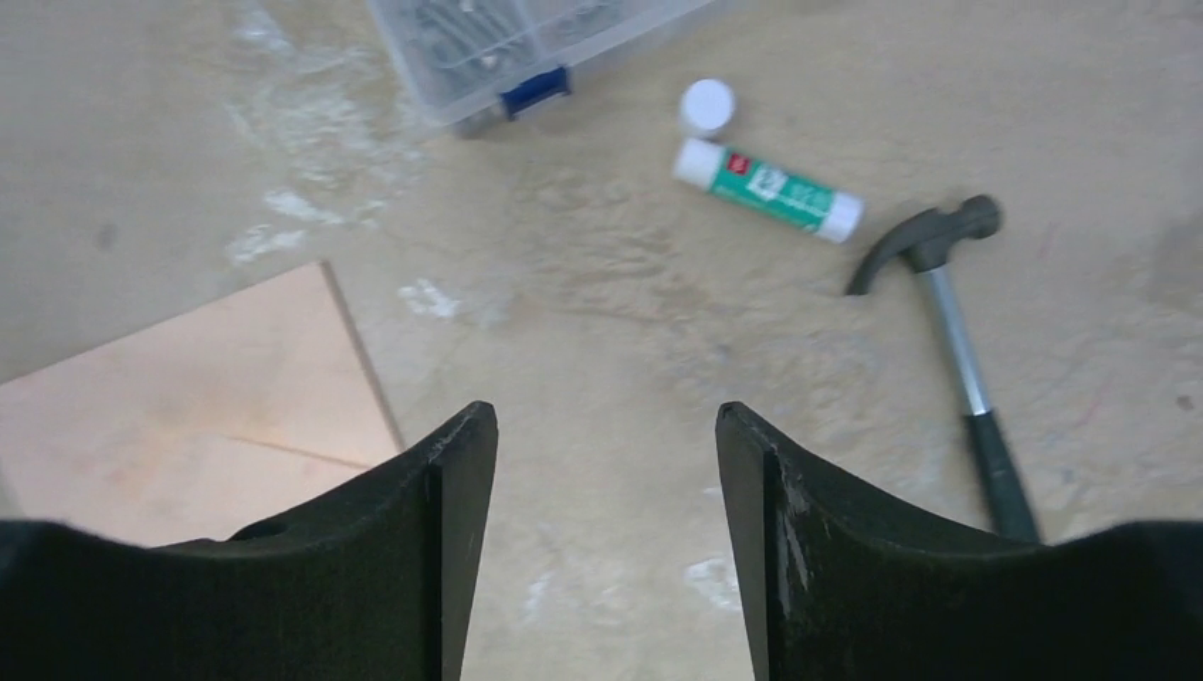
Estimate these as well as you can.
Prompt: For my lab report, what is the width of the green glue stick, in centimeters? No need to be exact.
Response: 2

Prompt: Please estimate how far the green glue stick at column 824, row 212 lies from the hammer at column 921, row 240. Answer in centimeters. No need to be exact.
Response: 4

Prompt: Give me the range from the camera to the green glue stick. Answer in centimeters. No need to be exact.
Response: 24

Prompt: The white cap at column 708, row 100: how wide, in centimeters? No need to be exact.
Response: 2

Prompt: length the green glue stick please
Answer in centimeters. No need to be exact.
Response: 8

